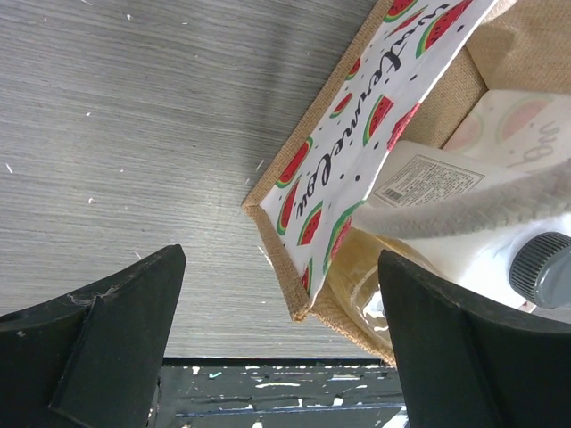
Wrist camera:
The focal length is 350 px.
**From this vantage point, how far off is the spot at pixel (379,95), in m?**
0.185

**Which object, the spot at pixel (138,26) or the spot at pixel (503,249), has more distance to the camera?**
spot at pixel (138,26)

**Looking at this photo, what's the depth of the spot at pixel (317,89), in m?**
0.281

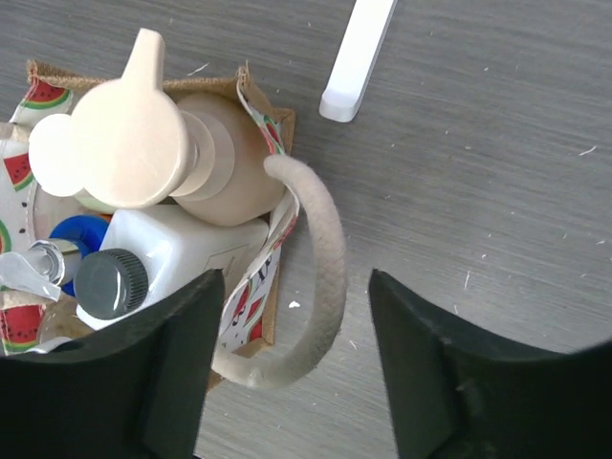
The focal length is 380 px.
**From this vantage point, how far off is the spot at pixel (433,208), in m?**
0.319

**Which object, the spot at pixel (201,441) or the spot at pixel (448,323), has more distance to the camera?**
spot at pixel (201,441)

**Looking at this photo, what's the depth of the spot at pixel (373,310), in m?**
0.145

